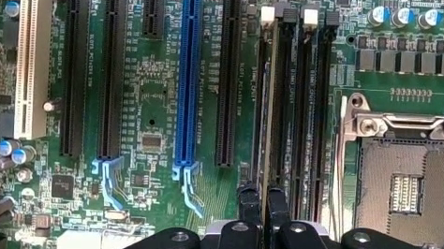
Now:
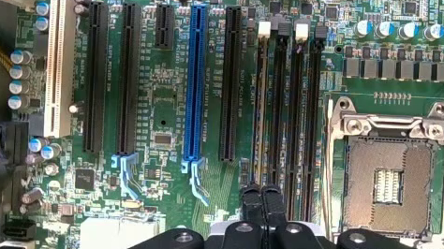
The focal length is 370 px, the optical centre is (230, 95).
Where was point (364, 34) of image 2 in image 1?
[380, 22]
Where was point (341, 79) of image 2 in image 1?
[353, 73]
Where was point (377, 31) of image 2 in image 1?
[395, 19]
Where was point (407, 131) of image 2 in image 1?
[428, 132]
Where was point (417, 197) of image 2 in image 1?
[438, 205]
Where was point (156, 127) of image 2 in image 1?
[144, 128]
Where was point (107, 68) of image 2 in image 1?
[88, 61]
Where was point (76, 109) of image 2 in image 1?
[52, 107]
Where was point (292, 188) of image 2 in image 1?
[298, 196]
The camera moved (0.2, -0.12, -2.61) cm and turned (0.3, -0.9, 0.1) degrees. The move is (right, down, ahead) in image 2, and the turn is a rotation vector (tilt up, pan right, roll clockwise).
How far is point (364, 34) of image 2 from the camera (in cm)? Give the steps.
Match in image 1: (380, 22)
Lens distortion: small
With the camera's turn undone = (380, 22) rotated by (-0.3, 0.9, -0.1) degrees = (387, 23)
Parallax in x = 387 - 364 = 23 px
Pixels from centre = 387 - 230 = 157 px
Depth = (focal length × move right - pixels from centre × move ahead) / parallax = (370 × 0.2 - 157 × (-2.61)) / 23 = (74 - (-409.77)) / 23 = 483.77 / 23 = 21.0 cm
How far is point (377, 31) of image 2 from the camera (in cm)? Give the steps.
Match in image 1: (395, 19)
Lens distortion: small
With the camera's turn undone = (395, 19) rotated by (-0.3, 0.9, -0.1) degrees = (402, 20)
Parallax in x = 402 - 377 = 25 px
Pixels from centre = 402 - 230 = 172 px
Depth = (focal length × move right - pixels from centre × move ahead) / parallax = (370 × 0.2 - 172 × (-2.61)) / 25 = (74 - (-448.92)) / 25 = 522.92 / 25 = 20.9 cm
